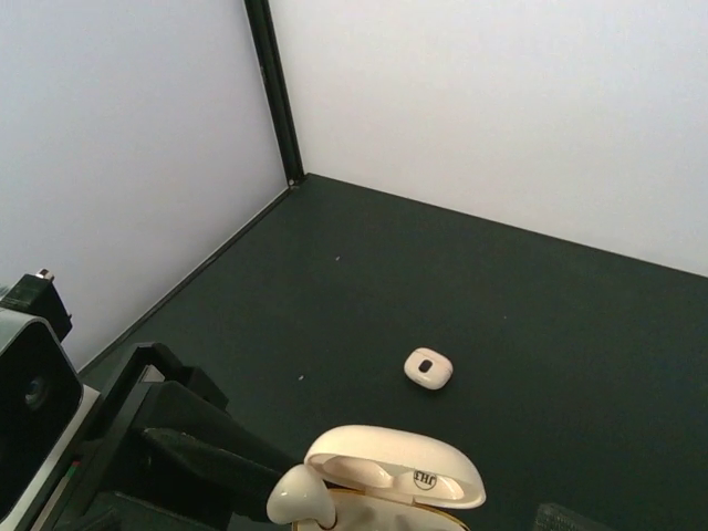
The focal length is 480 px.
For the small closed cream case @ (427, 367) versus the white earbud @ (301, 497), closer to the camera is the white earbud.
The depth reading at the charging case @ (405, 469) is 14.1 cm.
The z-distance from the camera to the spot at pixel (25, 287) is 13.2 cm.
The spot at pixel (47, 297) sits 13.3 cm from the camera.
